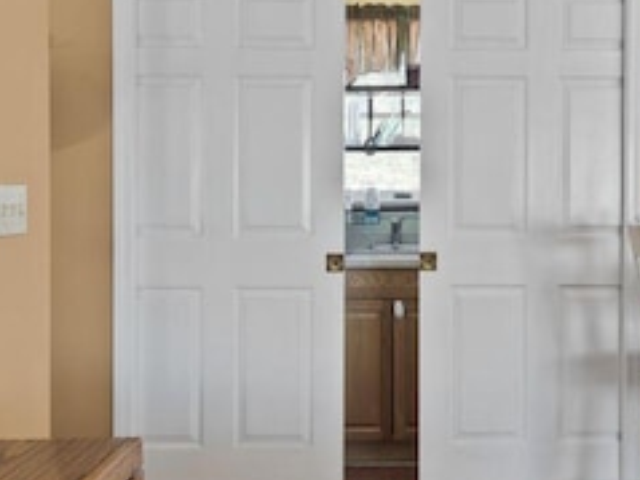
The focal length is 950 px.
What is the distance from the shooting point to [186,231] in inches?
144

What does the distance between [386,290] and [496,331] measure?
0.96 m

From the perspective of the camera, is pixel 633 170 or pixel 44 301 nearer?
pixel 44 301

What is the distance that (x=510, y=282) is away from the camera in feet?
11.7

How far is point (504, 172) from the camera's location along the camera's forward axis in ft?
11.6

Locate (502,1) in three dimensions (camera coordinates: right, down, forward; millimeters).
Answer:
(692, -901, 3504)

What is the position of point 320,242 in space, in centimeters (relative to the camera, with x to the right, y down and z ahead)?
(1, 1, 360)

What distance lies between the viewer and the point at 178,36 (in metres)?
3.64

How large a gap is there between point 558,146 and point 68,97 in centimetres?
183

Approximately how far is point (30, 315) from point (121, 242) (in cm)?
117

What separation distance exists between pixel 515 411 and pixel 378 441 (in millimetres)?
1118

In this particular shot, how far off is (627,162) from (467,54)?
0.73 m

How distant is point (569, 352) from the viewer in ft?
11.6

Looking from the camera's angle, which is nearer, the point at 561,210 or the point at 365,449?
the point at 561,210

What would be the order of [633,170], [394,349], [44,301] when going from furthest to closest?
[394,349] → [633,170] → [44,301]

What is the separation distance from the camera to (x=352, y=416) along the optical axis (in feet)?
14.9

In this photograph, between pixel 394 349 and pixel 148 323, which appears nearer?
pixel 148 323

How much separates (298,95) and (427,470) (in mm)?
1504

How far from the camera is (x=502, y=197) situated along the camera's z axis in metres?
3.55

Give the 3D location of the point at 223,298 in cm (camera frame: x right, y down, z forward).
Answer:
(-35, 22, 365)

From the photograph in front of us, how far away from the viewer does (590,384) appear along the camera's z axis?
3.53 meters

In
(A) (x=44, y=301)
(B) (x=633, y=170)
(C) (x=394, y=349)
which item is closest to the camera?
(A) (x=44, y=301)

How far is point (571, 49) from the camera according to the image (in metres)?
3.48
